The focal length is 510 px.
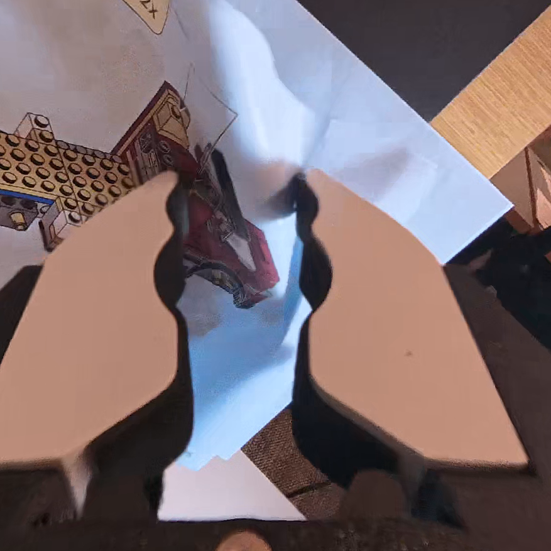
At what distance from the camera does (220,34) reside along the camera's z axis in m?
0.110

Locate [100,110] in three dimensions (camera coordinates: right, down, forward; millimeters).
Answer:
(-46, -44, 125)

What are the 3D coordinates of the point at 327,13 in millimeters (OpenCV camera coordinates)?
(12, -61, 110)

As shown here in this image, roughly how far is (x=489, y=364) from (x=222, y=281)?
0.079 meters

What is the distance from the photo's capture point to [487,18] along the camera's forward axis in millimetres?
112

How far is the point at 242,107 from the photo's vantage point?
0.116 metres

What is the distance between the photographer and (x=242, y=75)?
113 millimetres

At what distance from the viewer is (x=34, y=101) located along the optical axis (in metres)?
0.123

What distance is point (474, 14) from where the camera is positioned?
111mm

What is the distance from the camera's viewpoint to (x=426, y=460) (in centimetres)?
6.8

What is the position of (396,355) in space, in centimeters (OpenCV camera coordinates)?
(1.8, 1.1, 8.0)

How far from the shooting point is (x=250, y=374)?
0.156 metres

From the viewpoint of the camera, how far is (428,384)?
0.251 feet

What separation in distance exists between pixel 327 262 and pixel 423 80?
0.187ft
